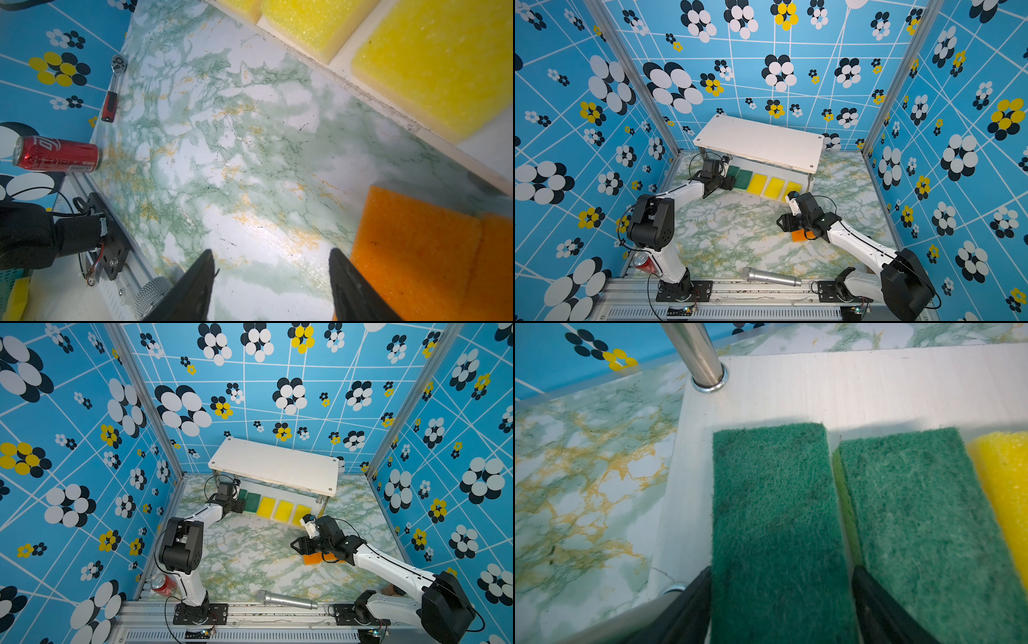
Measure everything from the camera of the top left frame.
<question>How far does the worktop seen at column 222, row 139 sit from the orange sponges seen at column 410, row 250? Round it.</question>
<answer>23 cm</answer>
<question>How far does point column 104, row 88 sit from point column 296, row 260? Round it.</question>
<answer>68 cm</answer>
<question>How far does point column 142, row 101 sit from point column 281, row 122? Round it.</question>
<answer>34 cm</answer>
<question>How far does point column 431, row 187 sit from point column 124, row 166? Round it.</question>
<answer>50 cm</answer>
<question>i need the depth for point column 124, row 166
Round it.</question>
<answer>38 cm</answer>
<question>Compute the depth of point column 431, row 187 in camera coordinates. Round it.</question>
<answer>15 cm</answer>
